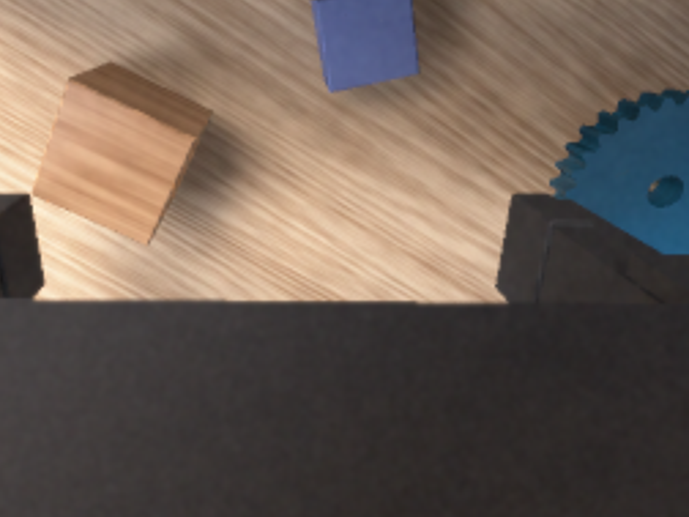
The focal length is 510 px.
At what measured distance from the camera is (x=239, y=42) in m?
0.12

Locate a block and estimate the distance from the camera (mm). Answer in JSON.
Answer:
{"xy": [367, 34], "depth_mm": 109}

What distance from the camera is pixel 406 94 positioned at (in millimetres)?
137

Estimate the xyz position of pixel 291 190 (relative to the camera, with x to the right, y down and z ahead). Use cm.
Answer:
(-1.7, -2.0, 14.6)

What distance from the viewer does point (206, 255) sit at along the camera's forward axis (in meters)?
0.15

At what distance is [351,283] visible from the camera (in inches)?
6.42

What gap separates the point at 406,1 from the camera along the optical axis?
0.351ft

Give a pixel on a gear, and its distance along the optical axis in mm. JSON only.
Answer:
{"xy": [682, 149], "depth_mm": 144}

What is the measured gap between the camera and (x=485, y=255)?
0.536ft

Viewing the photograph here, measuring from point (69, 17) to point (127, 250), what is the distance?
0.225 feet

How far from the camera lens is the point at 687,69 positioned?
143 millimetres

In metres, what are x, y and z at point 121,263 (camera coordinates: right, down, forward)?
(-0.071, 0.002, 0.150)

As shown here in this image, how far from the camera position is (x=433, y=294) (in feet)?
0.55
